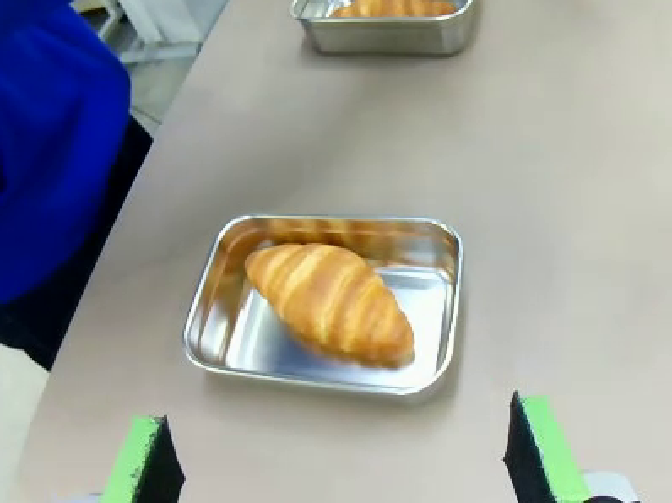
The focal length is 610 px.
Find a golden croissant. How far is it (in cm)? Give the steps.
Location: (321, 287)
Opposite edges: (286, 245), (386, 365)
Size in pixels = sqrt((386 - 286)^2 + (365 - 245)^2) = 156 px
True size ≈ 11.5 cm
Distance from the camera = focal length * true size / size in pixels = 610 * 11.5 / 156 = 45.0 cm
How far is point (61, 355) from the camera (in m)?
0.500
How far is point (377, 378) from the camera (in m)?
0.421
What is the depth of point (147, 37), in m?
2.230
